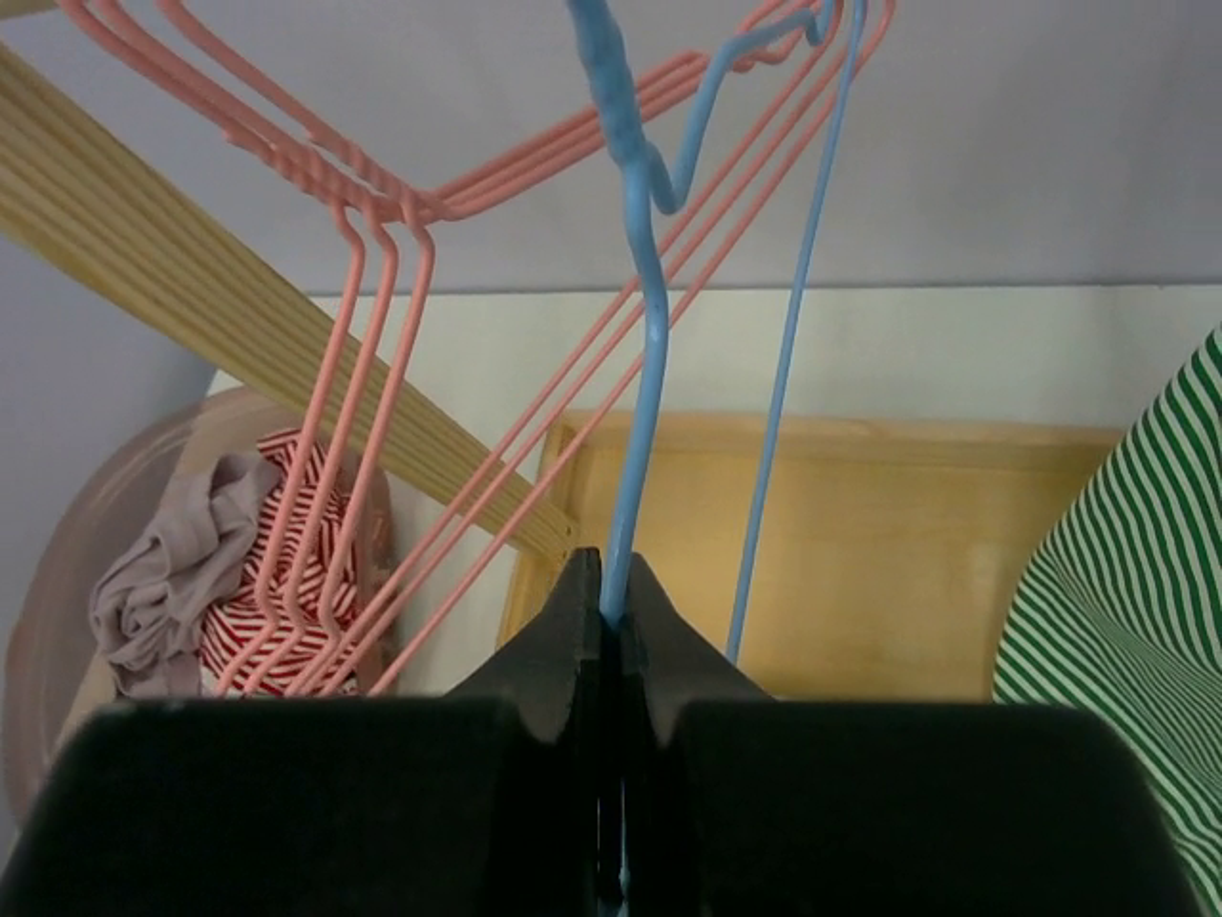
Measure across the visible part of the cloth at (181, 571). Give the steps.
True size ≈ 9.8 cm
Edge pixels: (128, 551), (232, 591)
Size in pixels = √((232 - 128)² + (591 - 551)²) = 111 px
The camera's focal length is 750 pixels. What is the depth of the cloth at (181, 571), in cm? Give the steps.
Depth = focal length · true size / size in pixels = 750 · 9.8 / 111 = 66.2 cm
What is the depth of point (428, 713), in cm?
3.4
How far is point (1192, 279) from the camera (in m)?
0.616
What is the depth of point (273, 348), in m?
0.319
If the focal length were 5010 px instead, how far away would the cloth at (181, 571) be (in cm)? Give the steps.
Depth = focal length · true size / size in pixels = 5010 · 9.8 / 111 = 442.3 cm
